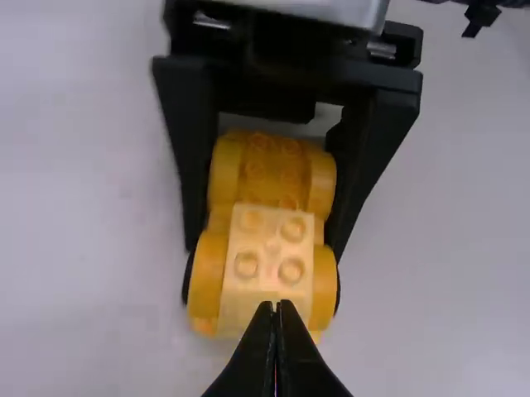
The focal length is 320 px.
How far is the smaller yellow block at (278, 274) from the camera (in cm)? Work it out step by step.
True size ~ 3.3 cm
Edge pixels: (224, 268), (312, 279)
Size in the image = sqrt((312 - 224)**2 + (279 - 268)**2) = 89 px
Distance from the camera = focal length * true size / size in the image = 320 * 3.3 / 89 = 11.9 cm
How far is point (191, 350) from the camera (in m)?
0.14
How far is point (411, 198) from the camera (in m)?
0.19
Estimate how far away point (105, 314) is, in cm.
13.6
